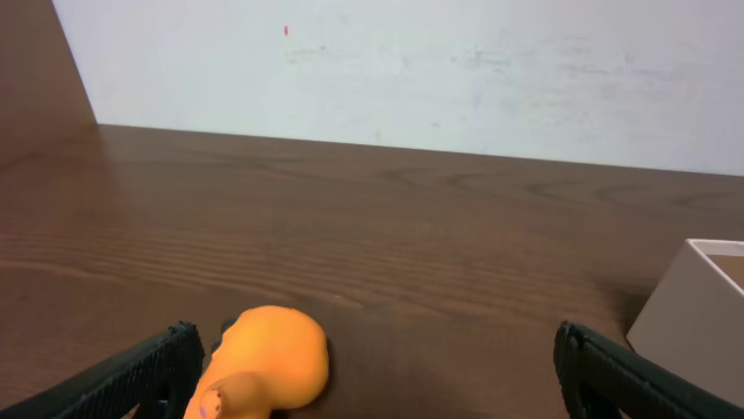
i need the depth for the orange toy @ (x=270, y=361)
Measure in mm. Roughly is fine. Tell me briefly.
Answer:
The camera is 212 mm from the orange toy @ (x=270, y=361).
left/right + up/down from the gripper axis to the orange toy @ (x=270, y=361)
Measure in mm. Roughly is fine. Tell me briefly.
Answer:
It's 59 mm left and 98 mm down.
